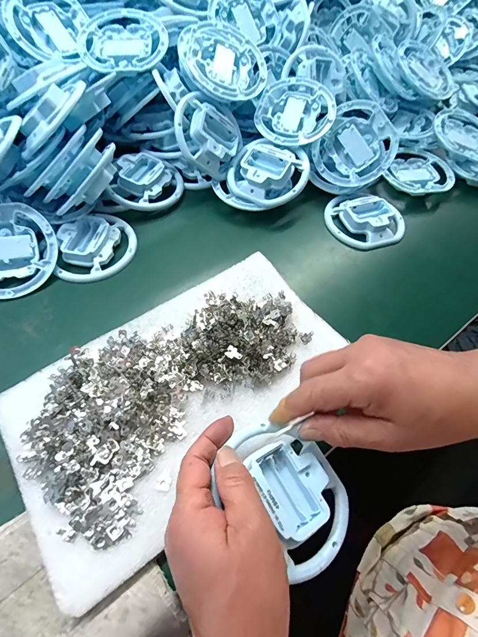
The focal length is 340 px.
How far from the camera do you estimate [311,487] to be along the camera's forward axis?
24.3 centimetres

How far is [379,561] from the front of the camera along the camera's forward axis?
34.9 cm

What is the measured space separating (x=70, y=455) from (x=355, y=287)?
33.2cm

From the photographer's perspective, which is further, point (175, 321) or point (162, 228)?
point (162, 228)

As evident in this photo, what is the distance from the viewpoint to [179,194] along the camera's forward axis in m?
0.46

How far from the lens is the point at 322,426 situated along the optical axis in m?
0.24

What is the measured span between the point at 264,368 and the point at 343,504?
0.409ft

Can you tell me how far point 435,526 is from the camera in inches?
14.05

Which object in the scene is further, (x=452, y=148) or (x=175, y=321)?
(x=452, y=148)

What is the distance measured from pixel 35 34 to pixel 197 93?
21.9 centimetres

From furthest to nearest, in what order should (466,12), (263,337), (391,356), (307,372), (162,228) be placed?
(466,12) → (162,228) → (263,337) → (307,372) → (391,356)

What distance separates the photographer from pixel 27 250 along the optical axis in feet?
1.24

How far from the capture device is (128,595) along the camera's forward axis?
23.5cm

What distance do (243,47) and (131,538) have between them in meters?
0.56

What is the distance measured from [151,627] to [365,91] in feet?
2.14

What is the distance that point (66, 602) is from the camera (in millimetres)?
225

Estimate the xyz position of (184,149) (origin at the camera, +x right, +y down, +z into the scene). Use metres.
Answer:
(-0.067, -0.208, 0.417)

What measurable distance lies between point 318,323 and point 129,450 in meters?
0.22

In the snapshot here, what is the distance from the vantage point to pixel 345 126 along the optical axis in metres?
0.46

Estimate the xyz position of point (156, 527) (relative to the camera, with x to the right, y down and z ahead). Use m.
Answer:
(-0.061, 0.155, 0.251)

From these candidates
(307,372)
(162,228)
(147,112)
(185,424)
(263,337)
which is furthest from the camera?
(147,112)

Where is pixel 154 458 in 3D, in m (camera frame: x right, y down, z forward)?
(-0.069, 0.114, 0.277)
